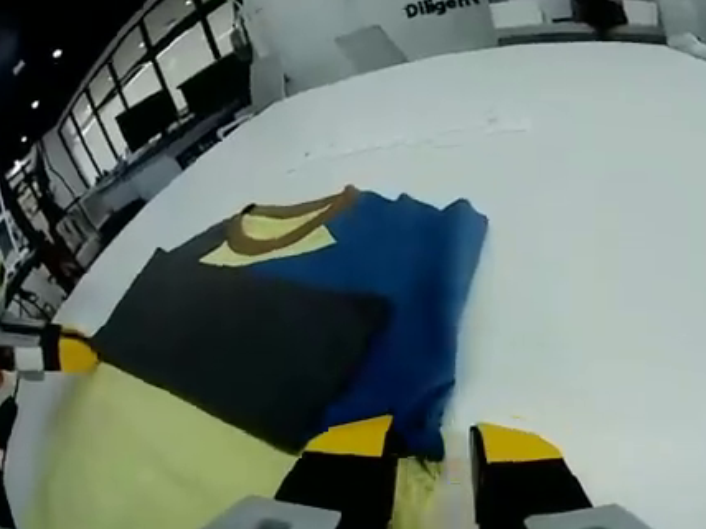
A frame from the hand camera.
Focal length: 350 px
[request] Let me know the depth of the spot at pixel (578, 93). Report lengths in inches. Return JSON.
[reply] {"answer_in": 12.7}
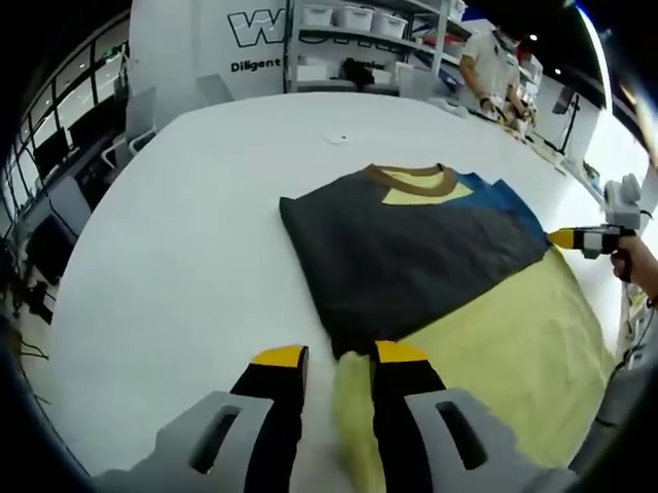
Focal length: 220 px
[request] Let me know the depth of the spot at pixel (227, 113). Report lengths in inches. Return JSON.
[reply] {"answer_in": 19.7}
